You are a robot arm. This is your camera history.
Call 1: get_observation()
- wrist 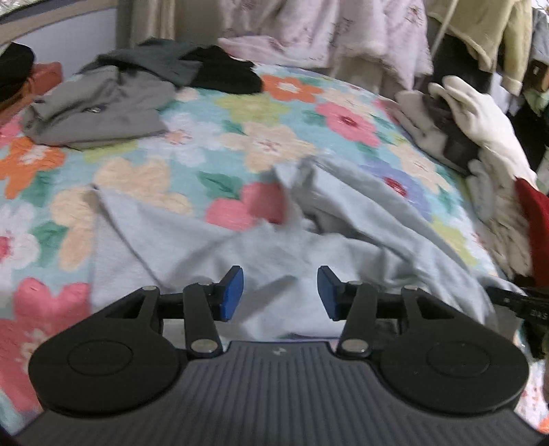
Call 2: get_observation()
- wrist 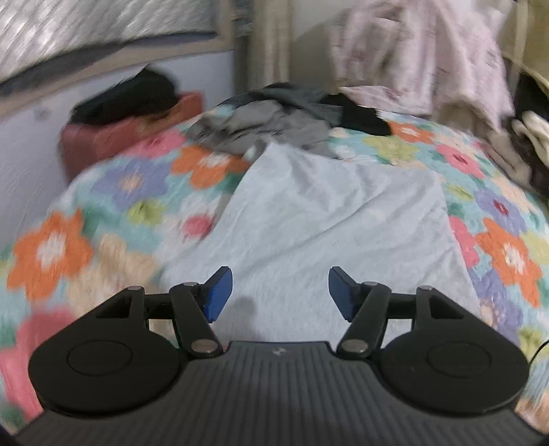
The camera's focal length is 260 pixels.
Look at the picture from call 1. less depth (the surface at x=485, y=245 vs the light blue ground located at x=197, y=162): the light blue ground located at x=197, y=162
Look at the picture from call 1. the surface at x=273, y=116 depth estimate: 47.6 centimetres
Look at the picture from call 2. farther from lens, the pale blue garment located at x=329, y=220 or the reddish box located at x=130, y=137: the reddish box
